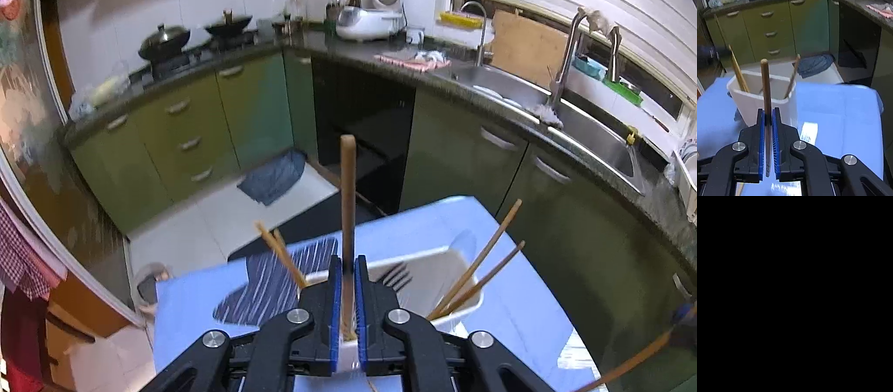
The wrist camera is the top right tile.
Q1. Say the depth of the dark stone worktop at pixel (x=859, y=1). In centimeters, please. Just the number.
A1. 98

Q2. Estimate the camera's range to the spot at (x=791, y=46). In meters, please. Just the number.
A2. 1.76

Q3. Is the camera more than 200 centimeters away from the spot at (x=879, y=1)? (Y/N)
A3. N

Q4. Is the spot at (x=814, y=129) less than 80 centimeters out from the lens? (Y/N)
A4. Y

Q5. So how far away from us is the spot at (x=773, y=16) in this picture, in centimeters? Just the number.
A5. 146

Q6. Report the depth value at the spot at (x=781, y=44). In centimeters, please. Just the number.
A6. 172

